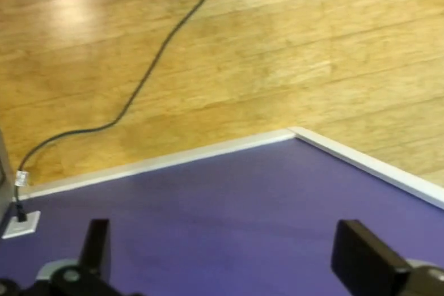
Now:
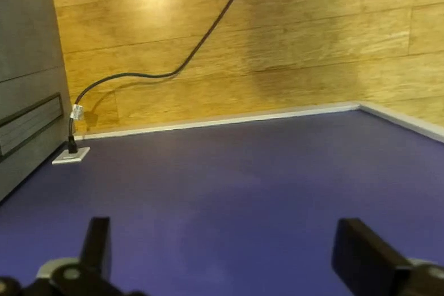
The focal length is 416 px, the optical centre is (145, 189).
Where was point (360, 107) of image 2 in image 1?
[296, 134]
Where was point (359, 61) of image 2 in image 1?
[289, 91]
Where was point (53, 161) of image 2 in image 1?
[4, 236]
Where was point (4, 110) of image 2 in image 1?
out of view
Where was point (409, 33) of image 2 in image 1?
[330, 62]
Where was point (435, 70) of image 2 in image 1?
[355, 93]
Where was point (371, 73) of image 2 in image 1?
[301, 101]
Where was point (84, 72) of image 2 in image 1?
[21, 128]
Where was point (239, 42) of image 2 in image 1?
[176, 84]
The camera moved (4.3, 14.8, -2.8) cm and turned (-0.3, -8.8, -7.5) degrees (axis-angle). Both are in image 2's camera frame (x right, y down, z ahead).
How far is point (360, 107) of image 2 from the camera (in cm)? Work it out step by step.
Same point in image 1: (296, 134)
Lens distortion: small
With the camera's turn undone = (296, 134) rotated by (0.3, 8.8, 7.5) degrees = (380, 154)
Disparity in y = 154 - 107 = 47 px
Pixels from centre = 154 - 189 = -35 px
Depth = (focal length * move down - pixels from centre * move ahead) / disparity = (416 * 14.8 - (-35) * (-2.8)) / 47 = (6156.8 - 98) / 47 = 6058.8 / 47 = 128.9 cm
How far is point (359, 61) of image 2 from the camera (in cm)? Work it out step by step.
Same point in image 1: (289, 91)
Lens distortion: small
With the camera's turn undone = (289, 91) rotated by (0.3, 8.8, 7.5) degrees = (378, 107)
Disparity in y = 107 - 61 = 46 px
Pixels from centre = 107 - 189 = -82 px
Depth = (focal length * move down - pixels from centre * move ahead) / disparity = (416 * 14.8 - (-82) * (-2.8)) / 46 = (6156.8 - 229.6) / 46 = 5927.2 / 46 = 128.9 cm
